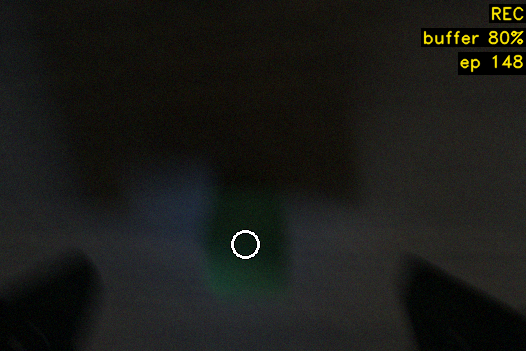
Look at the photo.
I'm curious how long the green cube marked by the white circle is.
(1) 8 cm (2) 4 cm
2
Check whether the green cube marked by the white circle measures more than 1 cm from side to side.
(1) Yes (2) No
1
